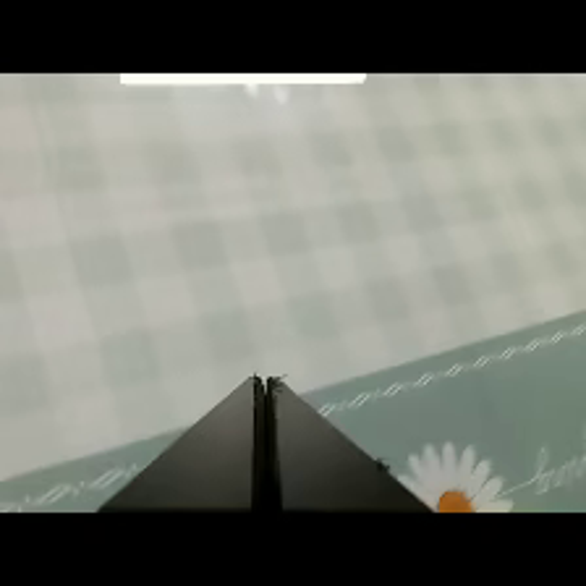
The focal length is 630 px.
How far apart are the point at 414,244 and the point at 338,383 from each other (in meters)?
0.153

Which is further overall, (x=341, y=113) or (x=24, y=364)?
(x=341, y=113)

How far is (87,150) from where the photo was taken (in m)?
0.462

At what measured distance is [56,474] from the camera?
1.303ft

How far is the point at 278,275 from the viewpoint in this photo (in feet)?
1.644

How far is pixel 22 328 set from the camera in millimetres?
410

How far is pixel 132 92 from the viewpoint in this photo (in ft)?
1.610

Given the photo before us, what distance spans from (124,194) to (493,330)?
0.350 m

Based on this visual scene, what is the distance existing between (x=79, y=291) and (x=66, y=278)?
1.2 centimetres

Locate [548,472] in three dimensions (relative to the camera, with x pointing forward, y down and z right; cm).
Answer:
(55.5, 14.9, 24.3)

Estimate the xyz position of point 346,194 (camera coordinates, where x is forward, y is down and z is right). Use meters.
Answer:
(0.549, -0.095, 0.064)

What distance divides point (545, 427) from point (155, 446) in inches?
14.01

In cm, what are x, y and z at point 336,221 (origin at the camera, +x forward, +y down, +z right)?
(53.7, -7.0, 5.4)

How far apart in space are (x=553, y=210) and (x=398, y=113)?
197 mm

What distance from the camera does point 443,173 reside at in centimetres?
60.4

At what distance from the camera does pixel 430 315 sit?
0.554m

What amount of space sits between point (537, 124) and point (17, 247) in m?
0.545

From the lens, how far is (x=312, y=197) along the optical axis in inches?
21.02

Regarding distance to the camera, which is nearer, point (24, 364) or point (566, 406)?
point (24, 364)

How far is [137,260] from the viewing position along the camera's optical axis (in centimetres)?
45.6
